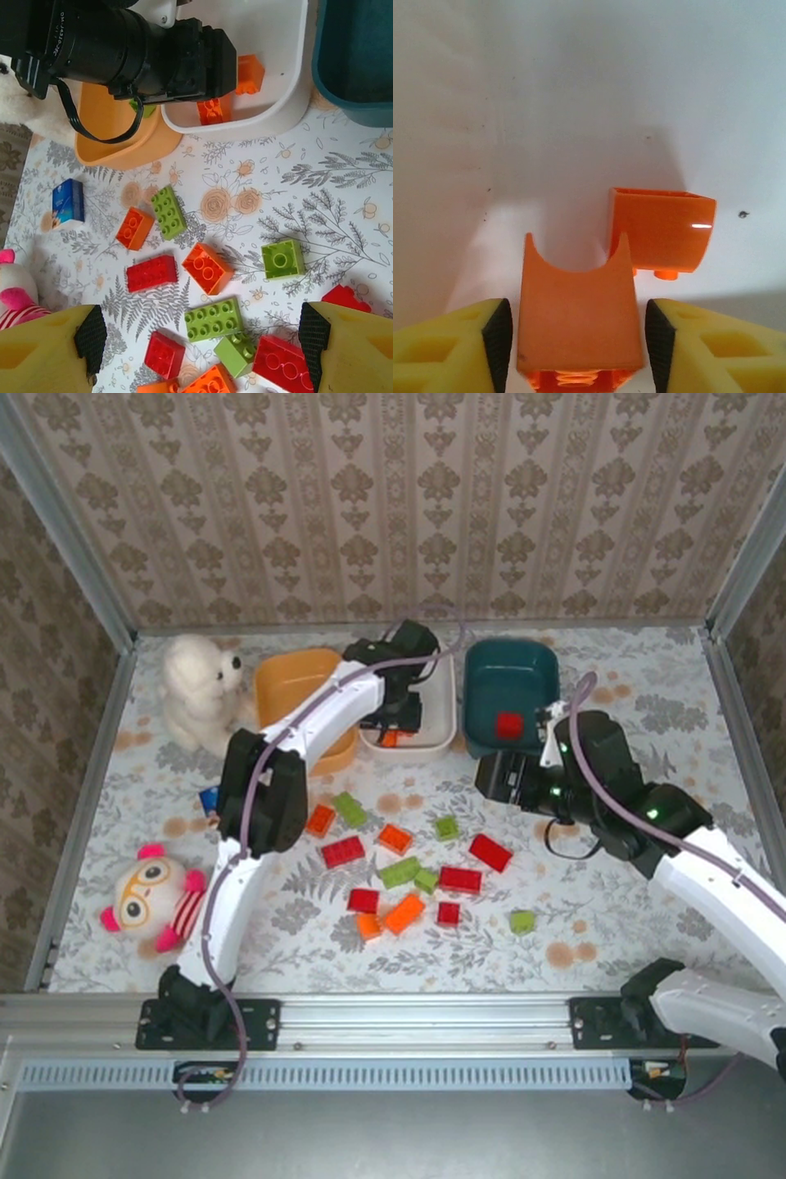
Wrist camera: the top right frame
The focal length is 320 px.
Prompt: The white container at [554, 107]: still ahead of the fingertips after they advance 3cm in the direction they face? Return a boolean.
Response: true

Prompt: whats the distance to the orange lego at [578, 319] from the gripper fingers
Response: around 11mm

